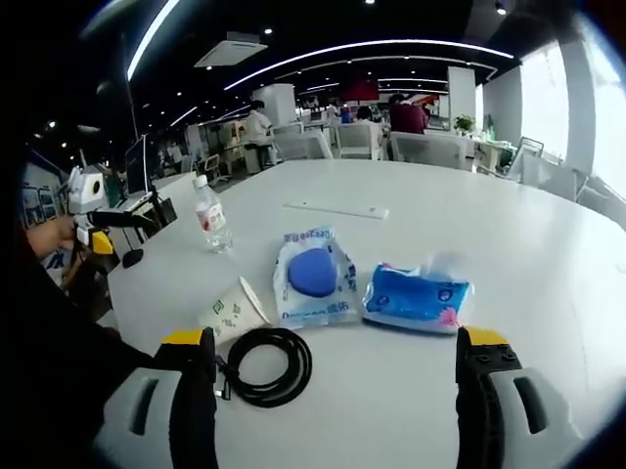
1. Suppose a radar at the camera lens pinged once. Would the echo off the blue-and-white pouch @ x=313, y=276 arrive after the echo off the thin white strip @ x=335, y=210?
No
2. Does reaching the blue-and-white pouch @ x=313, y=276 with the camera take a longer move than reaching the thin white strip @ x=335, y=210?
No
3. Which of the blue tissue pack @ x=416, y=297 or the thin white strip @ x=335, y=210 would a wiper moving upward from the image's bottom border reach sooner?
The blue tissue pack
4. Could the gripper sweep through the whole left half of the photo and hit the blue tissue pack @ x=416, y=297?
No
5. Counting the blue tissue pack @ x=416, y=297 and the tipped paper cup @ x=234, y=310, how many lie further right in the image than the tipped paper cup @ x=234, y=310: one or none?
One
